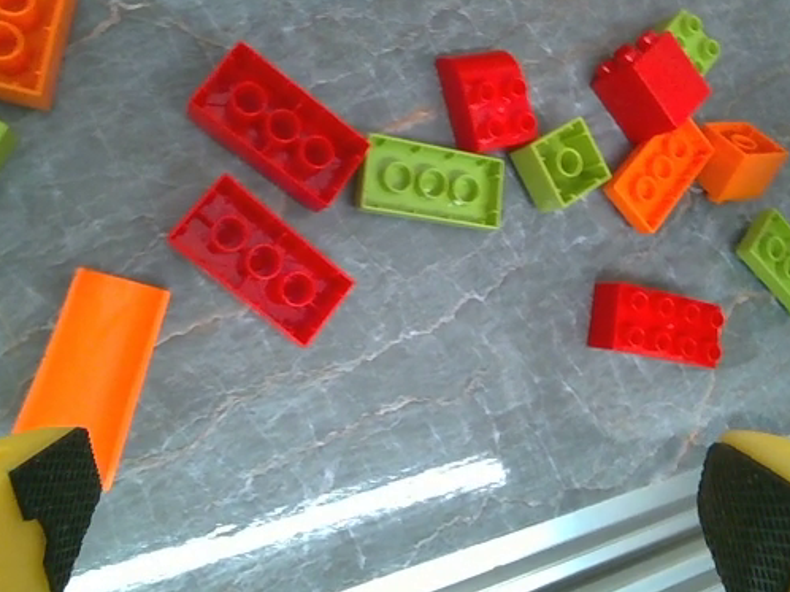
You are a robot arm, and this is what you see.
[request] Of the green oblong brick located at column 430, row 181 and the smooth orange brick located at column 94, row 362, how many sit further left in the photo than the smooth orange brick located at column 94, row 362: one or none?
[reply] none
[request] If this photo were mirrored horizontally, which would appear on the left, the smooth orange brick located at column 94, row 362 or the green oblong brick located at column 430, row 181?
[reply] the green oblong brick
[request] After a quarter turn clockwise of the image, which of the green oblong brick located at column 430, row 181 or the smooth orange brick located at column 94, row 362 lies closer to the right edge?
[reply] the green oblong brick
